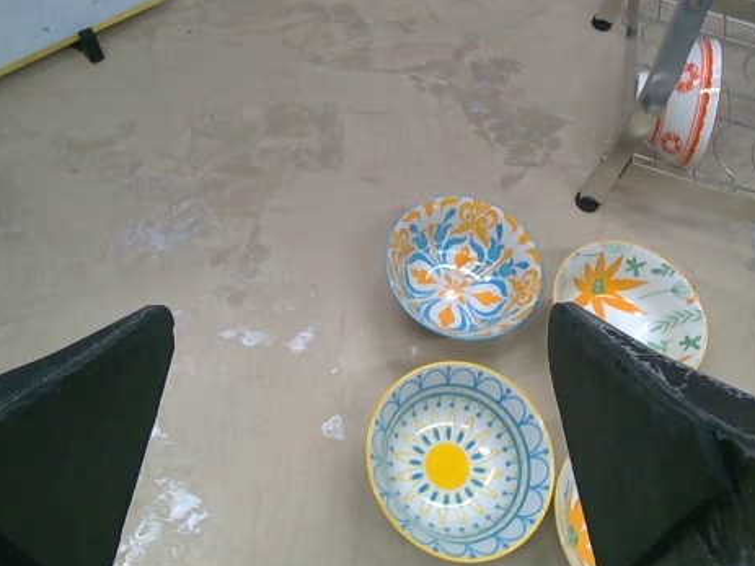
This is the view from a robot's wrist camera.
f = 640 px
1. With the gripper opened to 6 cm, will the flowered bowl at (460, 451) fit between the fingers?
No.
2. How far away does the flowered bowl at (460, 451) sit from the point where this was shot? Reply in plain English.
In this image, the depth of the flowered bowl at (460, 451) is roughly 44.2 cm.
